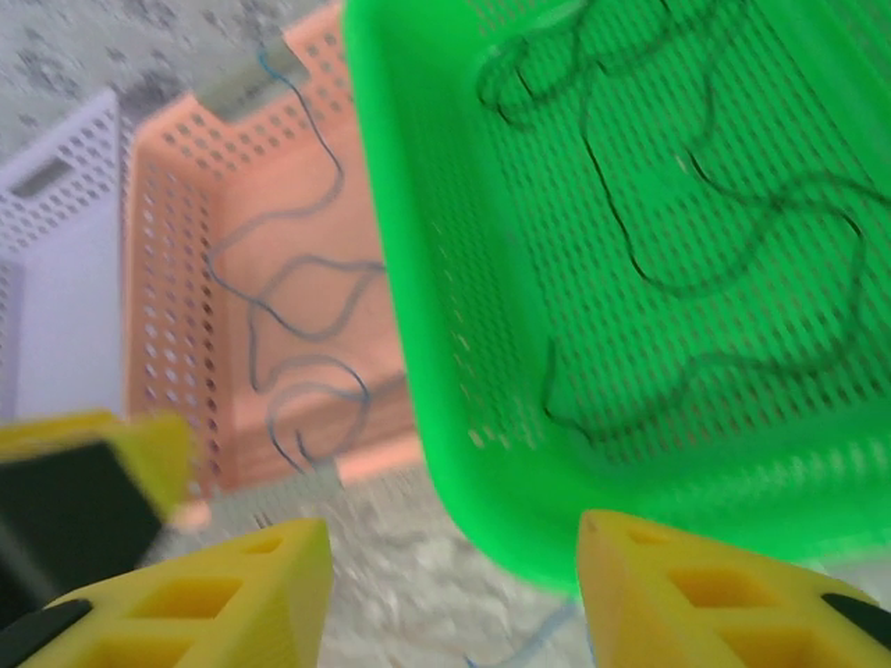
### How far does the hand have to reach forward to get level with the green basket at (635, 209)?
around 9.2 in

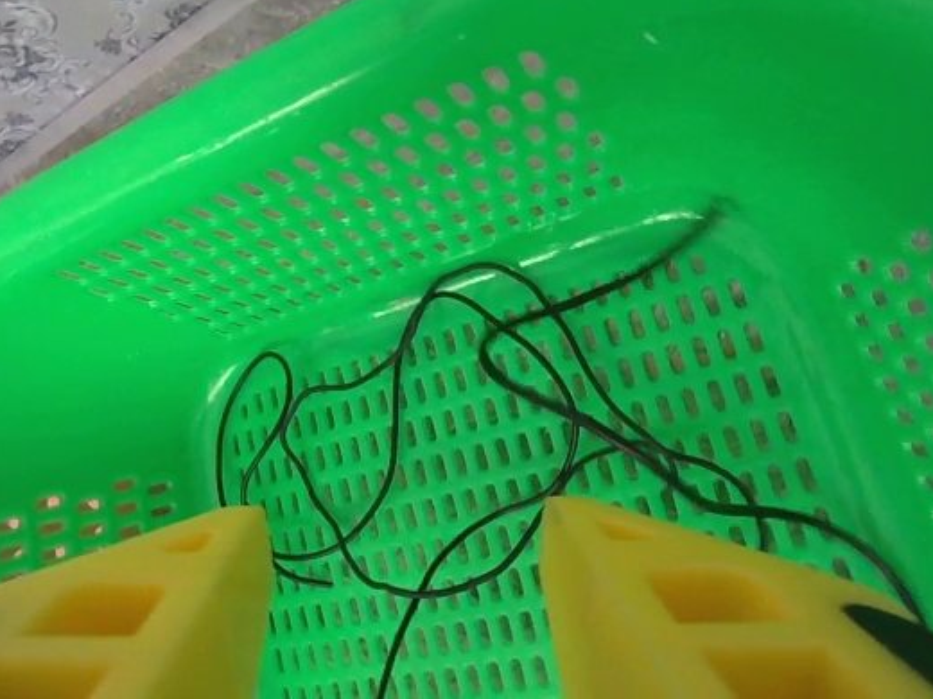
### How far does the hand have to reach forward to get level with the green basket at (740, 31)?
around 2.4 in

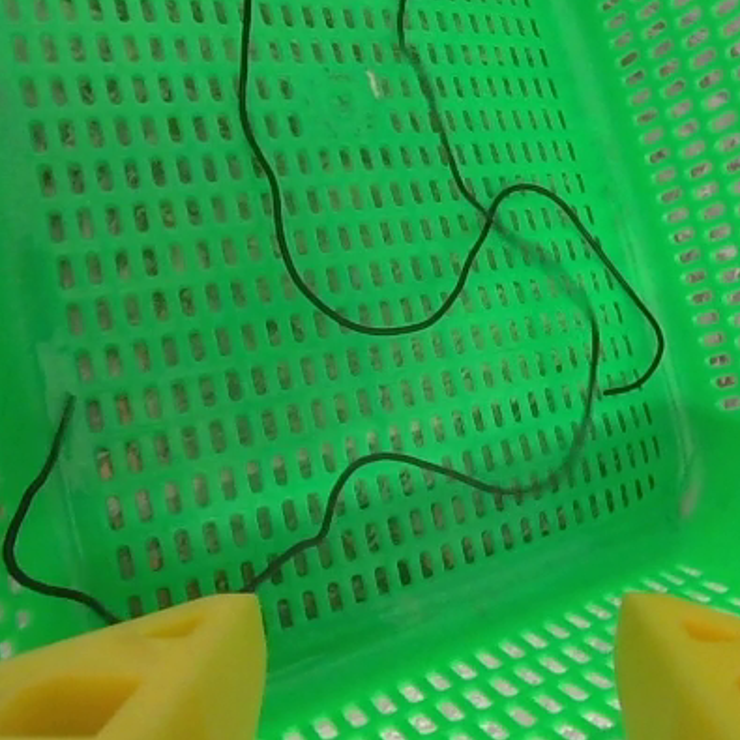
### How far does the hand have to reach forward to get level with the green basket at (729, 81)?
around 6.8 in

